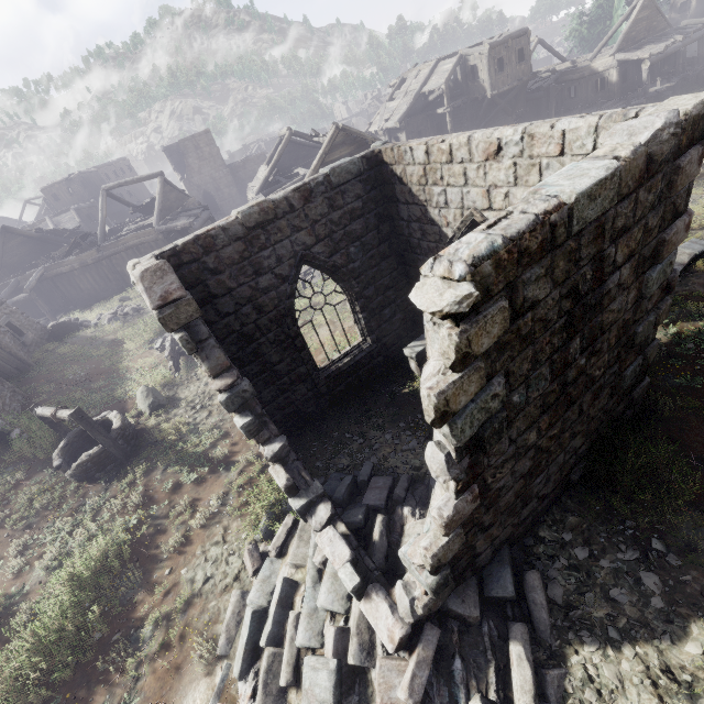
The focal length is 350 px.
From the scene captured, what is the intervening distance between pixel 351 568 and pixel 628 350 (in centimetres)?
502

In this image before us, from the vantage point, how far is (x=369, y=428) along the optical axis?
8.74 m

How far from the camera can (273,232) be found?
7.25 m

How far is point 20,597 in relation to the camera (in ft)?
22.6

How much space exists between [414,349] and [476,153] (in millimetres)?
4695

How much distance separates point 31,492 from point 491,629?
11.4 meters

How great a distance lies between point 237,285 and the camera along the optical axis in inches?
284

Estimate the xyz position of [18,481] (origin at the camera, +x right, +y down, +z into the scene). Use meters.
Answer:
(-9.31, 3.61, 9.82)

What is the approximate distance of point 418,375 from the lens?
9.70 m

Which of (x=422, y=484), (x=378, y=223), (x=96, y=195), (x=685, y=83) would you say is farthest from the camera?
(x=96, y=195)

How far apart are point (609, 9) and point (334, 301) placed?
170ft

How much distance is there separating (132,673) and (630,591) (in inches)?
291

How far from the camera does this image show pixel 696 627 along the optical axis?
13.5ft

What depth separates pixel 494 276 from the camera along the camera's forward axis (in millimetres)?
2750

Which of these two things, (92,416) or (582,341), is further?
(92,416)

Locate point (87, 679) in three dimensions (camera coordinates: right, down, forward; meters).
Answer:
(-4.25, 5.25, 5.65)

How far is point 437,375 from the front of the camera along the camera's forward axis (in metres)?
3.01

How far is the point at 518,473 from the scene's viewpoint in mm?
4477

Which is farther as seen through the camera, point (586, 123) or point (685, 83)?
point (685, 83)

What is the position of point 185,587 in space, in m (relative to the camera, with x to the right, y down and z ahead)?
(-3.10, 4.39, 6.55)

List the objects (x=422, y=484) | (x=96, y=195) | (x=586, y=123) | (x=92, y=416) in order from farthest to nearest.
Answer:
(x=96, y=195), (x=92, y=416), (x=422, y=484), (x=586, y=123)

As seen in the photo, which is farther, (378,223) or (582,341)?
(378,223)

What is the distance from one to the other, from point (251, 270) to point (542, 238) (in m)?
5.73
